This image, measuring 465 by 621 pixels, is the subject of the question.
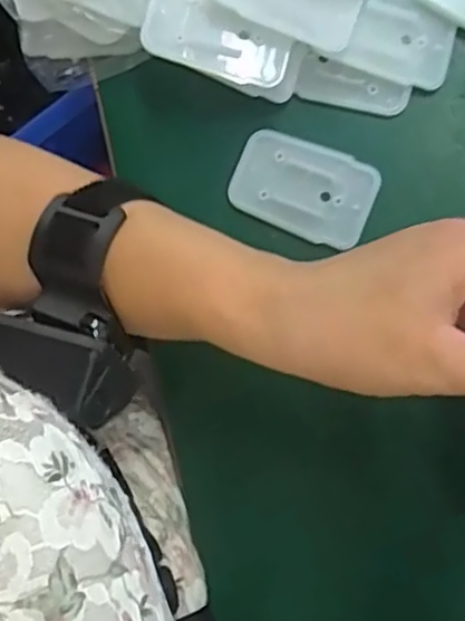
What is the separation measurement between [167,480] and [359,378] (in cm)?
15.0

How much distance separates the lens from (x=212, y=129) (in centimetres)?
35.3

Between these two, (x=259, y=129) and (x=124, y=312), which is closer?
(x=124, y=312)

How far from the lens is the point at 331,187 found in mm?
341

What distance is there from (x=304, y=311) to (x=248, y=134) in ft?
0.479

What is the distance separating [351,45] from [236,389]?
0.590 ft

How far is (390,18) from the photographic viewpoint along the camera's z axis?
0.326 m

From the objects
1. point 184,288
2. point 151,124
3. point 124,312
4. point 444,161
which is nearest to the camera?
point 184,288

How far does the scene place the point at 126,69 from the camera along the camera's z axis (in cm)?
36.1

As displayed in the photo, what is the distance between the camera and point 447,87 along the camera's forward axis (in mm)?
331

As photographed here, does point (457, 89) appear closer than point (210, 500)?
Yes

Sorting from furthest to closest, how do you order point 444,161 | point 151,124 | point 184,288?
point 151,124 > point 444,161 > point 184,288

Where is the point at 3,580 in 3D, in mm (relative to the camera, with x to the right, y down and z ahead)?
(-61, 72, 196)

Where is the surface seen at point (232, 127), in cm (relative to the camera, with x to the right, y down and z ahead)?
(0.0, -9.3, 35.0)

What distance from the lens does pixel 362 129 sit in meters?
0.338

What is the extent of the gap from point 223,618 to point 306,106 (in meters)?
0.263

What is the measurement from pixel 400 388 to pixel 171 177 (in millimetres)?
184

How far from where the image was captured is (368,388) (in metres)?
0.236

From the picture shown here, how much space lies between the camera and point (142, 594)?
0.218m

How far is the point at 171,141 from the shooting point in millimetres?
362

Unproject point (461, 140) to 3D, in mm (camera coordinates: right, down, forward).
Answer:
(112, -83, 329)

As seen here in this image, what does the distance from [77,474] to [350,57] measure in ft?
0.751

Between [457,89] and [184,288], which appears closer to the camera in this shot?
[184,288]
